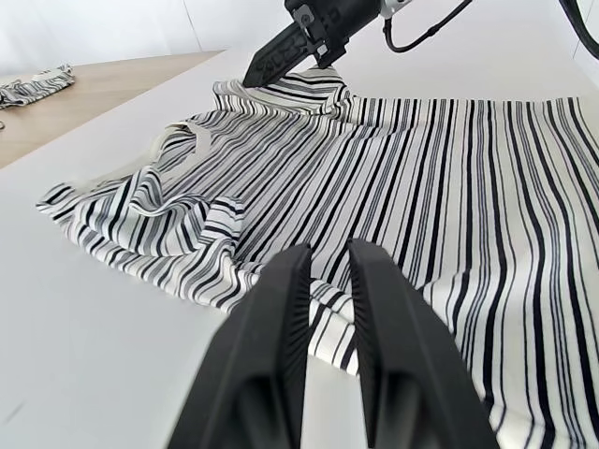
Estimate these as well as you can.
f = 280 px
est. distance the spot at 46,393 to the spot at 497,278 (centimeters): 25
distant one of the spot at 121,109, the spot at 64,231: spot at 121,109
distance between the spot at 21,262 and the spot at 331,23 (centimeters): 33
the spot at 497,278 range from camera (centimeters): 16
